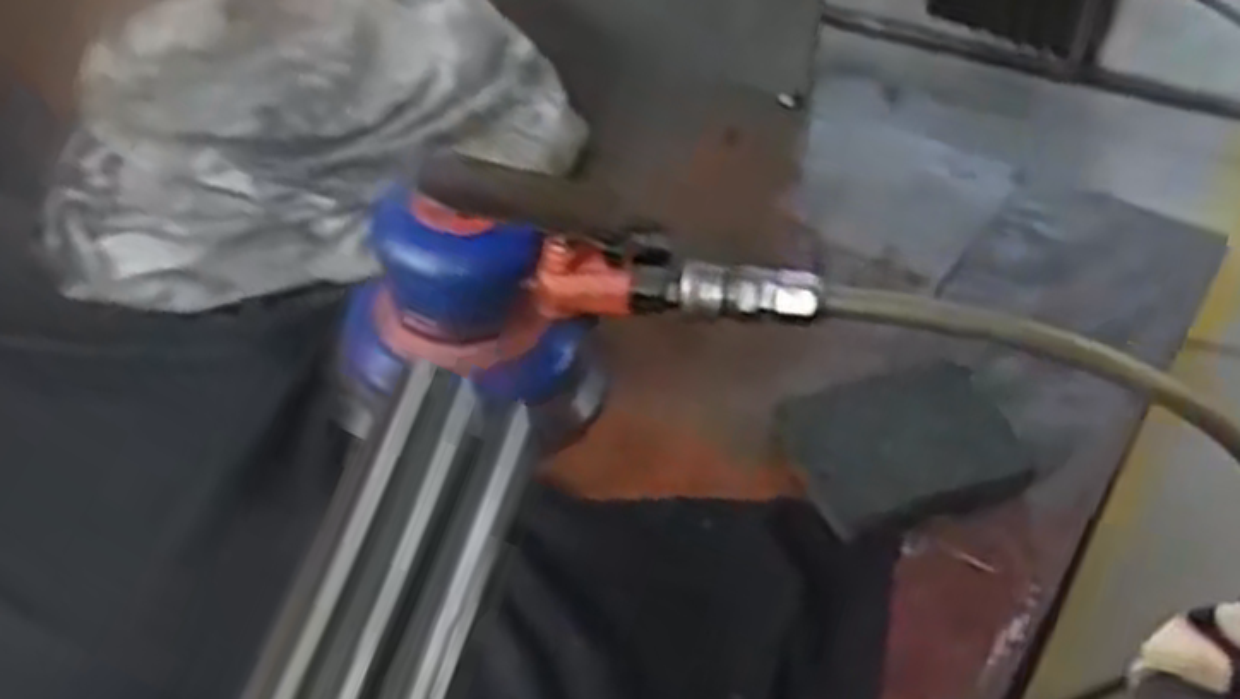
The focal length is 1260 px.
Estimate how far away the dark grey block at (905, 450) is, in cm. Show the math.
Edge pixels: (799, 473), (1008, 419)
Actual size ≈ 8.6 cm
Apparent size = √((1008 − 799)² + (473 − 419)²) = 216 px
Depth = focal length × actual size ÷ apparent size = 1260 × 8.6 ÷ 216 = 50.2 cm
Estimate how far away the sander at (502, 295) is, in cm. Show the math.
Edge pixels: (373, 209), (814, 318)
Actual size ≈ 18.0 cm
Apparent size = √((814 − 373)² + (318 − 209)²) = 454 px
Depth = focal length × actual size ÷ apparent size = 1260 × 18.0 ÷ 454 = 50.0 cm
